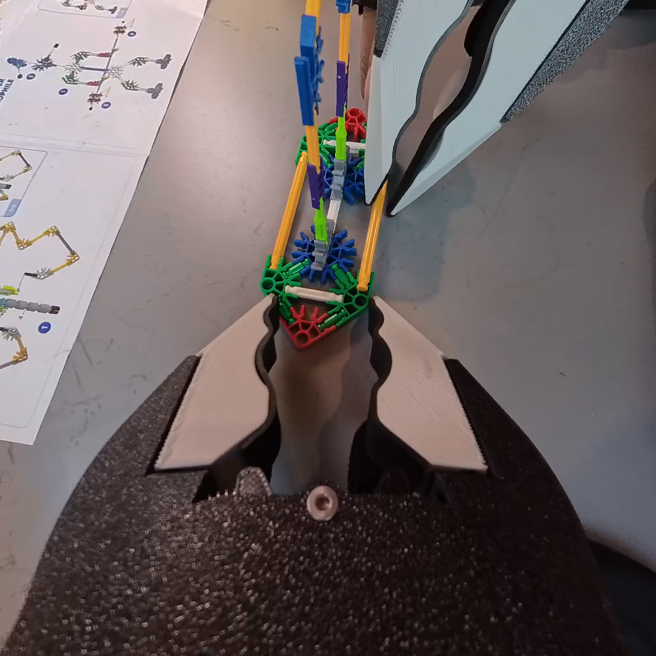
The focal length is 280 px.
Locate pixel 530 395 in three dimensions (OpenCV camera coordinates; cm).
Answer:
(10.7, 3.6, 14.5)

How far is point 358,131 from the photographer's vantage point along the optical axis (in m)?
0.181

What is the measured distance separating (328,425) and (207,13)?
0.338 meters

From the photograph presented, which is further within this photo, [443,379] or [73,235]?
[73,235]

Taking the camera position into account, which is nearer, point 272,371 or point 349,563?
point 349,563

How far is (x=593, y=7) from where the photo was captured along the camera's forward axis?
0.101 meters

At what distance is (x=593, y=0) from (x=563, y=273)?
0.379 ft

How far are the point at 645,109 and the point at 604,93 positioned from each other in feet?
0.096

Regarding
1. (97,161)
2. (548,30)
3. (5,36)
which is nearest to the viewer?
(548,30)

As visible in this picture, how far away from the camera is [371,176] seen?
153 millimetres

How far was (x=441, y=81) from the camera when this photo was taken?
20.5 cm

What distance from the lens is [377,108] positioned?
0.129 m

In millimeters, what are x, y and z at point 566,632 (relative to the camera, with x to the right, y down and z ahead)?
(33, 42, 38)

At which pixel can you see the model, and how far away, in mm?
(315,270), 165 mm

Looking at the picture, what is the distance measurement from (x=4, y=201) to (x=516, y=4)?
0.294 meters

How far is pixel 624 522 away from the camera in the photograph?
0.129 metres

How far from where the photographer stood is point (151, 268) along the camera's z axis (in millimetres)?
168

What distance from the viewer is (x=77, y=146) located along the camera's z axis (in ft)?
0.632
